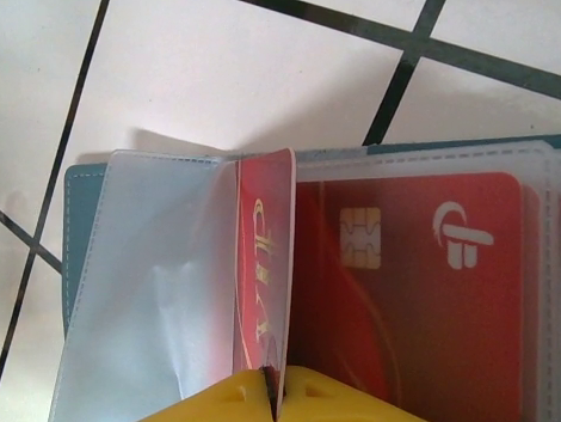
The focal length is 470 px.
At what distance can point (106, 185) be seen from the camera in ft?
0.472

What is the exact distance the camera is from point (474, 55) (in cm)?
9.4

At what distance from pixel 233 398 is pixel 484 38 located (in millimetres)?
82

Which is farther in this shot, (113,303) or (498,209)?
(113,303)

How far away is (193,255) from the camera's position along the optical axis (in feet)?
0.430

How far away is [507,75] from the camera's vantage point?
3.60 inches

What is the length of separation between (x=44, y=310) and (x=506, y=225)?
5.92 inches

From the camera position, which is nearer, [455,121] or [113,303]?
[455,121]

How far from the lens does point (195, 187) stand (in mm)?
131

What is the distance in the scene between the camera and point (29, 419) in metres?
0.167

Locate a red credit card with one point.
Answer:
(264, 270)

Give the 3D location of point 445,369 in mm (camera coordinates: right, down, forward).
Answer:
(29, 28, 82)

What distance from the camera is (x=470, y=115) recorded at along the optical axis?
0.311 ft

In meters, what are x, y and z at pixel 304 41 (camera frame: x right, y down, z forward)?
(0.006, -0.040, 0.113)

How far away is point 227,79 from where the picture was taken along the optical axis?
0.405ft

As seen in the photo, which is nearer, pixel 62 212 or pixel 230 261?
pixel 230 261

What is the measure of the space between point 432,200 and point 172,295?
3.21 inches

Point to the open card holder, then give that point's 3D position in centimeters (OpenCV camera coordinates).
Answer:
(79,216), at (-6.4, 0.2, 14.7)
